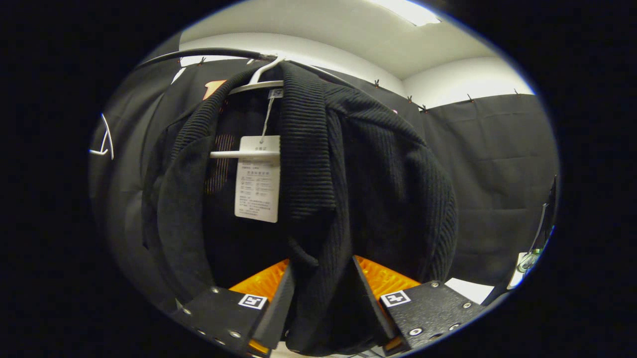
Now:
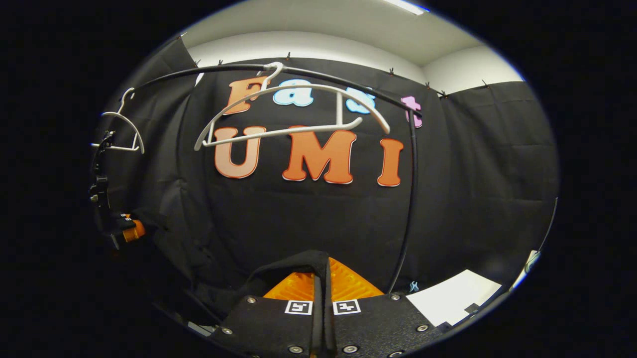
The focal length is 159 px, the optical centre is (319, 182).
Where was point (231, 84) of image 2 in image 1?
[207, 84]
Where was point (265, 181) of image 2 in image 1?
hidden
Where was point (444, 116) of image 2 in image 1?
[424, 130]
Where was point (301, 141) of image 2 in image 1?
hidden
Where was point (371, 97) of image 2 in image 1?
hidden
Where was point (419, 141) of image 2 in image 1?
hidden
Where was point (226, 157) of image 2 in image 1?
hidden
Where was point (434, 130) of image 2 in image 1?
hidden
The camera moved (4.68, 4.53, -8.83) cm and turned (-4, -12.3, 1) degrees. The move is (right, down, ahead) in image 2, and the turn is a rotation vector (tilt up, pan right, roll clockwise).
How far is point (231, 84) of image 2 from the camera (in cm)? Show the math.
Same point in image 1: (207, 84)
Lens distortion: too large to triangulate
Estimated depth ≈ 74.6 cm
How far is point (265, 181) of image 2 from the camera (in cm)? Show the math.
Same point in image 1: hidden, so can't triangulate
Estimated depth ≈ 83.5 cm
